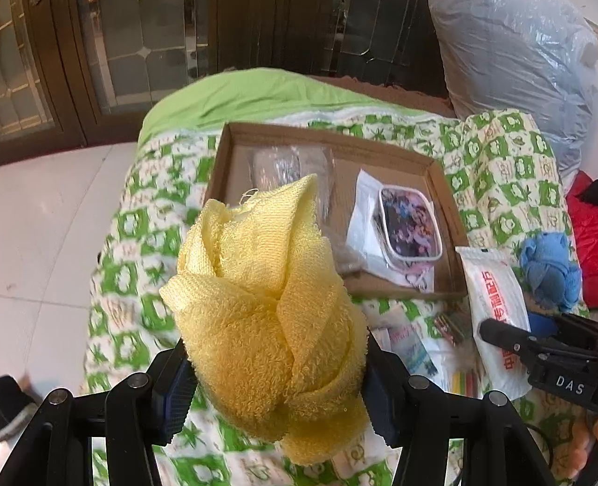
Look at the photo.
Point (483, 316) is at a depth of 184 mm.
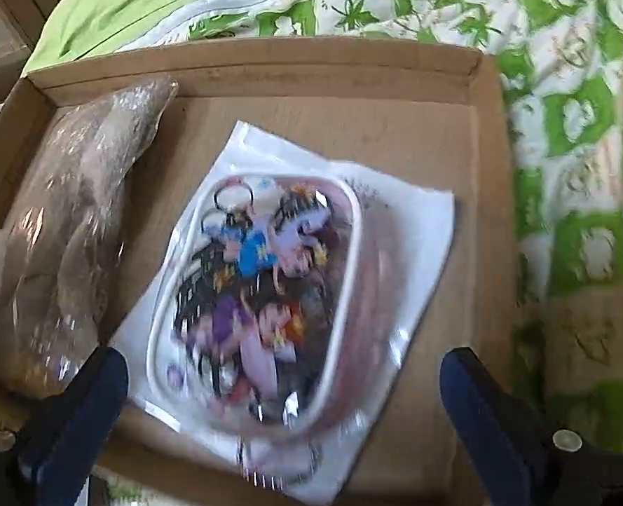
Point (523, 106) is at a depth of 190 mm.
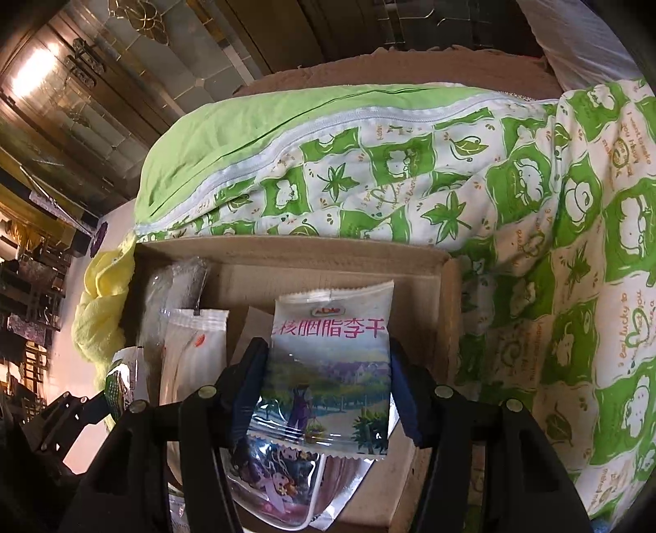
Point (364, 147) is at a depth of 145 mm.
